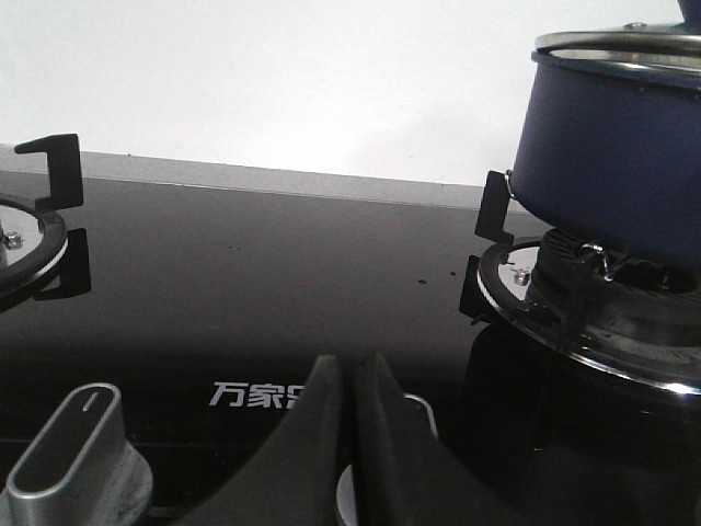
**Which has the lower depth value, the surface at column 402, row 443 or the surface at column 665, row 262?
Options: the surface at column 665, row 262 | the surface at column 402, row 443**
the surface at column 402, row 443

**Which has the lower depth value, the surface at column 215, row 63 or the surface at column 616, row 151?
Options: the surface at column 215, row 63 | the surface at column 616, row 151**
the surface at column 616, row 151

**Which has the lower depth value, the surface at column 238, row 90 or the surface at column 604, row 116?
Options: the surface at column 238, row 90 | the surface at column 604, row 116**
the surface at column 604, row 116

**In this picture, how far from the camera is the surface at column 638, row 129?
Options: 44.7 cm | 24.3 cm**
24.3 cm

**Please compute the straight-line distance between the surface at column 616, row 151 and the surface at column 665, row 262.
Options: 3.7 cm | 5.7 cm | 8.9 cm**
5.7 cm

